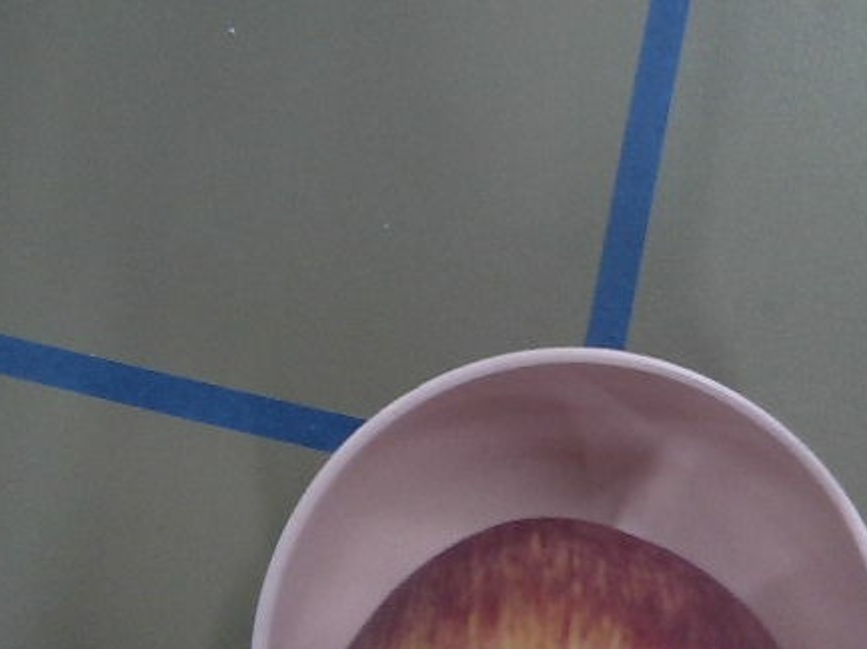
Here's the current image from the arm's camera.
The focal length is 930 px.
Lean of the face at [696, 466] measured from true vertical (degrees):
44
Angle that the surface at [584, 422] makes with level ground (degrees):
45
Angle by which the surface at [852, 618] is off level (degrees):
59
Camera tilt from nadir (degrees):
7
